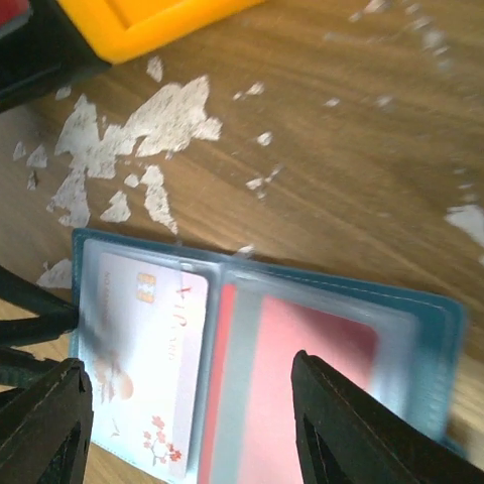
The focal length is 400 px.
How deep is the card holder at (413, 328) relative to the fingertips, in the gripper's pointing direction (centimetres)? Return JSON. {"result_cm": 1.6}
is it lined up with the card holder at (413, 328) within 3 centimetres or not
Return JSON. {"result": false}
